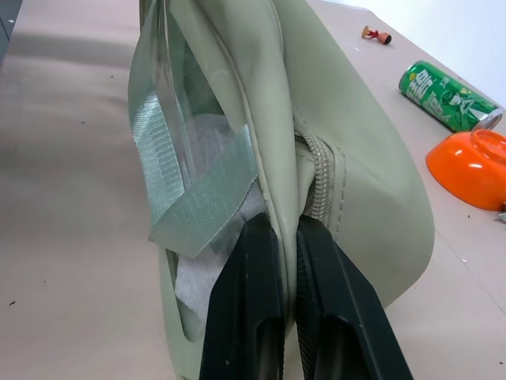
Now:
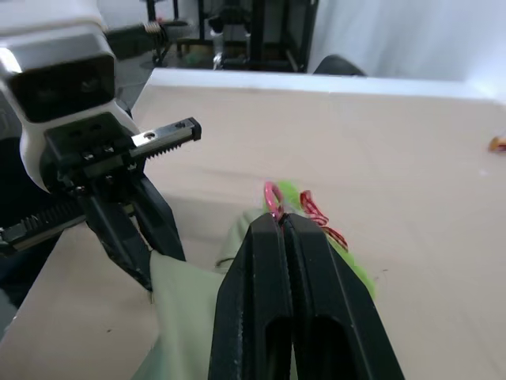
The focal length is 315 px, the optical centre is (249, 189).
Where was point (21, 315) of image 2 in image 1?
out of view
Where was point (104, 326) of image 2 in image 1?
[80, 119]
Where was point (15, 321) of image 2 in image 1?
out of view
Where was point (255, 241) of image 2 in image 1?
on the gripper
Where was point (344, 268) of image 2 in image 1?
on the gripper
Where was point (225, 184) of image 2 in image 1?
hidden
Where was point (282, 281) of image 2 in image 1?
on the gripper
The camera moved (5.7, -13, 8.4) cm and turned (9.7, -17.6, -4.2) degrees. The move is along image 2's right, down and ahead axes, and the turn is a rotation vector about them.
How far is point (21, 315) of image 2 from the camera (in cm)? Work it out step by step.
Match in image 1: out of view, so can't triangulate
Estimated depth ≈ 25.1 cm
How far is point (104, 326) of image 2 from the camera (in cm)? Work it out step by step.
Match in image 1: (80, 119)
Lens distortion: small
Corrected for the turn = (80, 119) rotated by (-9.7, 17.6, 4.2) degrees = (195, 171)
Disparity in y = 171 − 326 = -155 px
Pixels from centre = 171 − 189 = -18 px
Depth = (focal length × move down − pixels from centre × move ahead) ÷ disparity = (315 × (-13) − (-18) × 8.4) ÷ (-155) = (-4095 − (-151.2)) ÷ (-155) = -3943.8 ÷ (-155) = 25.4 cm
